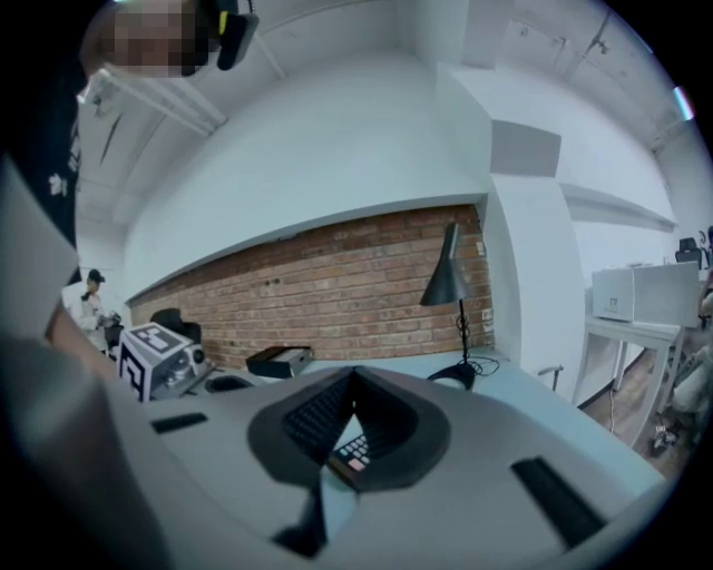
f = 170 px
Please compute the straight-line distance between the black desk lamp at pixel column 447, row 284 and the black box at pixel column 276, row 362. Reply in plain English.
That's roughly 698 mm.
